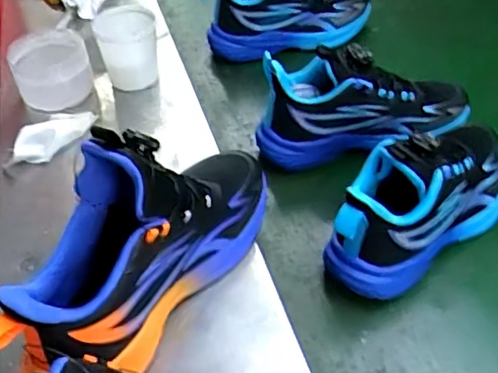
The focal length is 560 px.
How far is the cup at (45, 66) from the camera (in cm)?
68.2
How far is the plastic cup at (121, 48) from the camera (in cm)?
68.3
